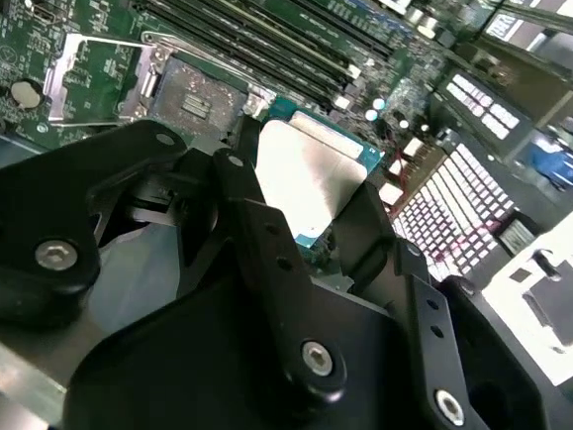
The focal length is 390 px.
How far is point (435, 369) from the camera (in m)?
0.072
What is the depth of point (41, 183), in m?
0.072
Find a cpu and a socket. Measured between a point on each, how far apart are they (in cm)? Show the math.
Cpu: pixel (308, 169), depth ≈ 14.3 cm
Socket: pixel (192, 101), depth ≈ 28.1 cm
Difference across the image ≈ 9.1 cm
Depth difference = 28.1 - 14.3 = 13.8 cm
Distance = √(difference across the image² + depth difference²) = √(9.1² + 13.8²) = 16.5 cm
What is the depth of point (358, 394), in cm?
6.6
